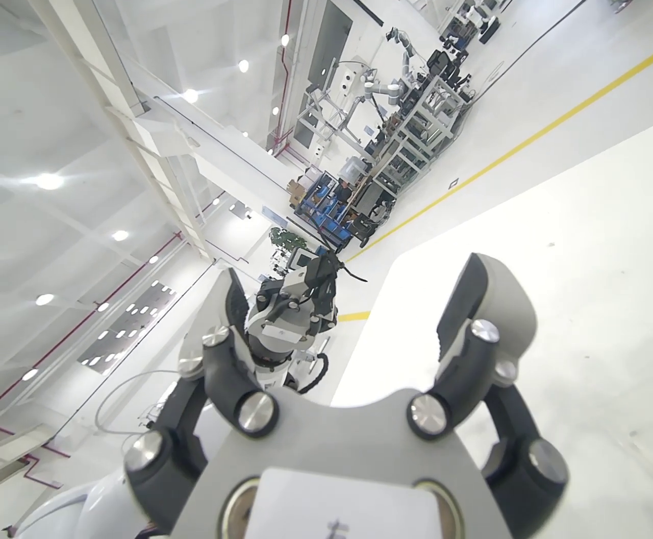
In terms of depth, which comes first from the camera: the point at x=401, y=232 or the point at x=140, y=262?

The point at x=401, y=232.

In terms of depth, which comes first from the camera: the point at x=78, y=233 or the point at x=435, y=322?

The point at x=435, y=322.

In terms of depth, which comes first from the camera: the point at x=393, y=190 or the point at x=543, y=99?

The point at x=543, y=99.

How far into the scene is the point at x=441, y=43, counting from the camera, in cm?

465 centimeters.

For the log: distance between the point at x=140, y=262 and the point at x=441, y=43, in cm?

870 centimeters.

